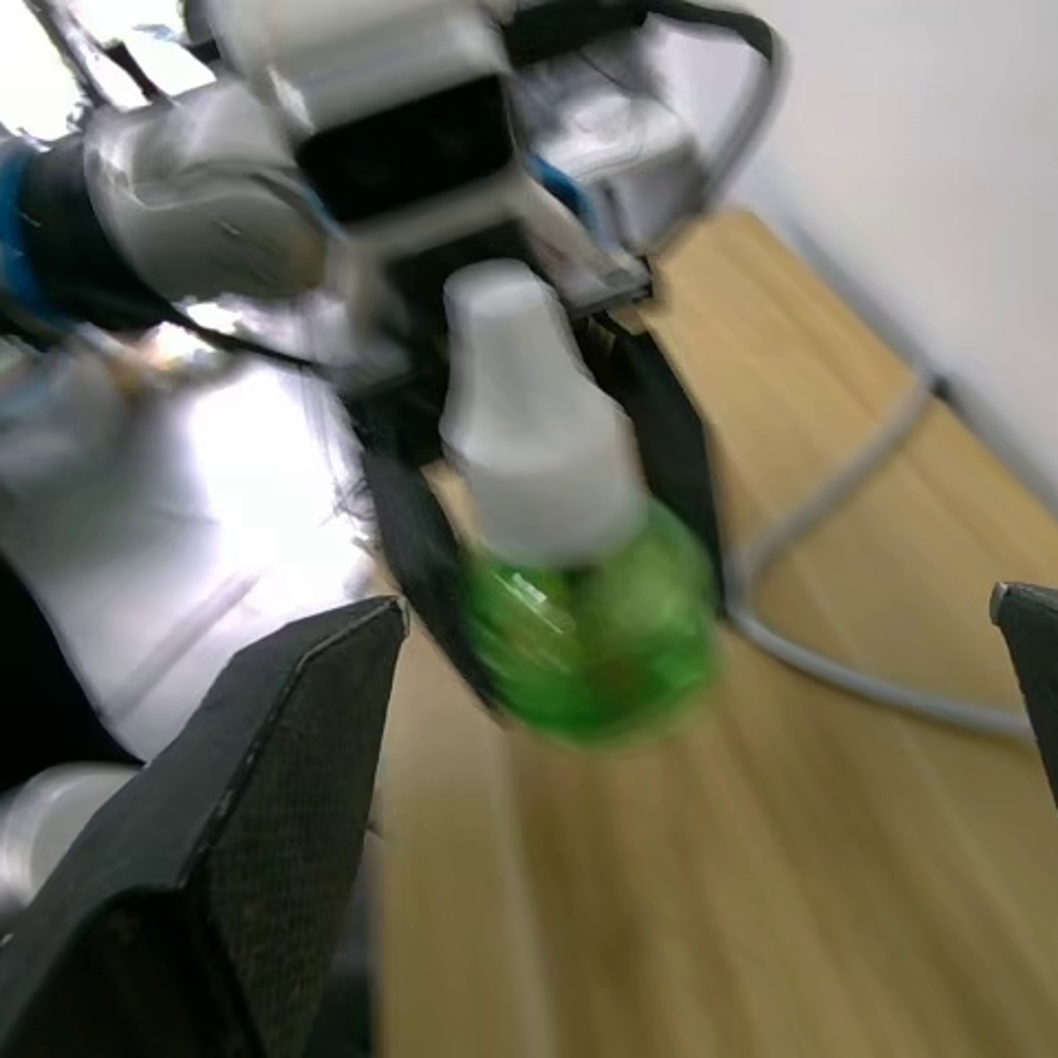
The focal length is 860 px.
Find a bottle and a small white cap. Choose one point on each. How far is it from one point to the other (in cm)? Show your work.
Bottle: pixel (589, 611), depth ≈ 15.3 cm
Small white cap: pixel (538, 441), depth ≈ 13.5 cm
Gap across the image ≈ 2.9 cm
Depth gap = 15.3 − 13.5 = 1.8 cm
Distance = √(gap across the image² + depth gap²) = √(2.9² + 1.8²) = 3.4 cm
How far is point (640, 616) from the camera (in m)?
0.155
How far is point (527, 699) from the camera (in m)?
0.163
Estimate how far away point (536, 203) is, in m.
0.190
